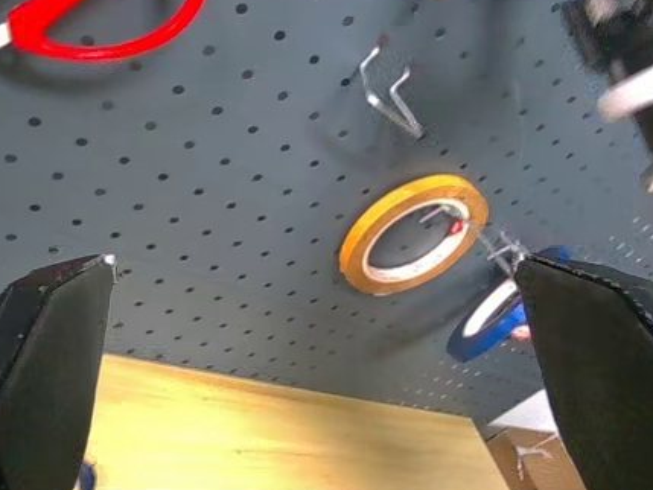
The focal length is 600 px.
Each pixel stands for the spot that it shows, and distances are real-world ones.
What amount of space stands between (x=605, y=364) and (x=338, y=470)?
441 millimetres

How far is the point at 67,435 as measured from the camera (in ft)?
0.26

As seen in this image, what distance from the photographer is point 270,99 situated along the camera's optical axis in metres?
0.30

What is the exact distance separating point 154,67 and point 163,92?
0.01 meters

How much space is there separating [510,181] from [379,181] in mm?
103

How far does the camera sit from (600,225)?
50.1 cm

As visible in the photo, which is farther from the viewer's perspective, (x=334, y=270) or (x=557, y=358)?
(x=334, y=270)

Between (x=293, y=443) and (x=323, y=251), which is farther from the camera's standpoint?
(x=293, y=443)

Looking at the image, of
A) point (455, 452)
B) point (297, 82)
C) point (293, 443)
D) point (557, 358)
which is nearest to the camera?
point (557, 358)

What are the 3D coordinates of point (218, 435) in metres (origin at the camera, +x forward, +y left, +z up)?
(0.426, 0.078, -0.136)

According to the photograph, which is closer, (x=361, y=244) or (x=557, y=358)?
(x=557, y=358)

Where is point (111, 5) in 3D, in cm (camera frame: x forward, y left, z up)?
(23.2, 8.7, 9.8)

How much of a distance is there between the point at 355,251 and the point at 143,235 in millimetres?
139

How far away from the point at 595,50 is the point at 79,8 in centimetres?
19.6

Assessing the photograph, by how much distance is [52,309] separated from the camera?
0.07 meters

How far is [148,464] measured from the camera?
0.37 meters

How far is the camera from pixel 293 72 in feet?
0.95

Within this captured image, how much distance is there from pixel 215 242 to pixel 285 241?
46mm

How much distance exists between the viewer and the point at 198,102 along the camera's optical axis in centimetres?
28.2

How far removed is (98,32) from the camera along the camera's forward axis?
9.36 inches

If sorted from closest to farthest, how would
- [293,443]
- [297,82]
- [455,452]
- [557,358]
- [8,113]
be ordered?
[557,358]
[8,113]
[297,82]
[293,443]
[455,452]

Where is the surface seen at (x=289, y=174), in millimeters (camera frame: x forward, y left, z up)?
(339, 21, 40)

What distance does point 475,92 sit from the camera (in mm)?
344
